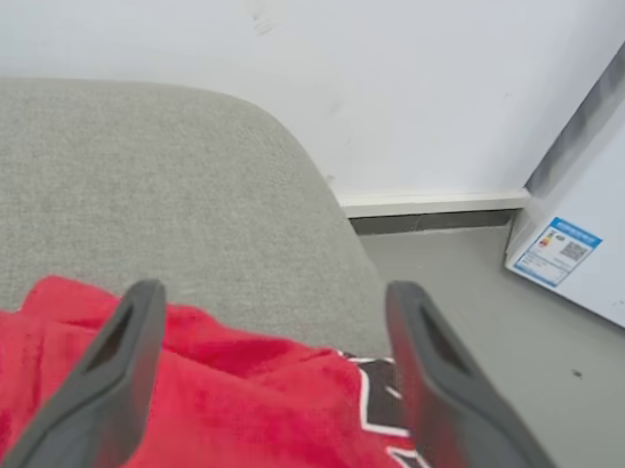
Operator: When you look at this picture and think about how far things are from the camera, which would you say is nearer, the point at (53,191) or the point at (170,446)?
Robot: point at (170,446)
Operator: How far is the point at (53,191) to the point at (170,446) in inches? Digits only.
Robot: 6.5
Operator: Depth-wise, the point at (115,249) or the point at (104,5): which comes first?
Robot: point at (115,249)
Operator: Estimate, in the real 3D scene, the distance from the point at (477,240) to the point at (115,249). Use inches. Digits only.
Robot: 35.2
